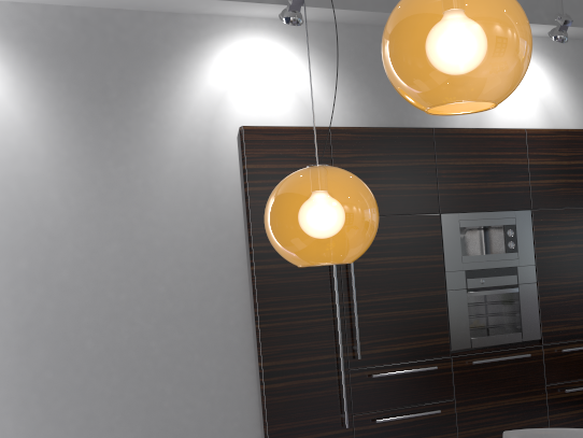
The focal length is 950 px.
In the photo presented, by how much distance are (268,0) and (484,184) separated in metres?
2.02

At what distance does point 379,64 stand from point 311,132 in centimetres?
76

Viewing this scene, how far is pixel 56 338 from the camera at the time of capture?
219 inches

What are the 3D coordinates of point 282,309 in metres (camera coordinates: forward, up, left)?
(6.06, -0.57, 0.06)

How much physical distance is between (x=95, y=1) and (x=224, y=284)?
5.95ft

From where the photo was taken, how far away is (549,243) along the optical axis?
6.94m

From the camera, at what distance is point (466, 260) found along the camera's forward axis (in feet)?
21.8

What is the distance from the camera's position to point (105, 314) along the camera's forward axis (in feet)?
18.7

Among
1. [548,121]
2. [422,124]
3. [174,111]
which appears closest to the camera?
[174,111]

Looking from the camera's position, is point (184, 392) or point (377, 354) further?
point (377, 354)

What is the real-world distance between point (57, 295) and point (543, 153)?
3618mm

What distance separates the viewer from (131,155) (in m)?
5.85

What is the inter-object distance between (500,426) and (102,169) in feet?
10.6

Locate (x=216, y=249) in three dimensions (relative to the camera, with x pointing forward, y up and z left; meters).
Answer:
(6.00, -0.19, 0.46)

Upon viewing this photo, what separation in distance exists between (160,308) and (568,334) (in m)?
3.08

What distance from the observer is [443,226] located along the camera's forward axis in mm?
6595

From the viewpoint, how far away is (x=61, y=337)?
5582 millimetres

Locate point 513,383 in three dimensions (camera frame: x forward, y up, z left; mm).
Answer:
(6704, -1183, -1597)

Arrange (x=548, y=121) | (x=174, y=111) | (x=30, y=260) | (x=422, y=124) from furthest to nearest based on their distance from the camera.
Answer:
1. (x=548, y=121)
2. (x=422, y=124)
3. (x=174, y=111)
4. (x=30, y=260)

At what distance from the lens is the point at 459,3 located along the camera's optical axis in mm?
2117

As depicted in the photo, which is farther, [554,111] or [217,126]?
[554,111]

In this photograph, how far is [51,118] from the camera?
5.69 meters
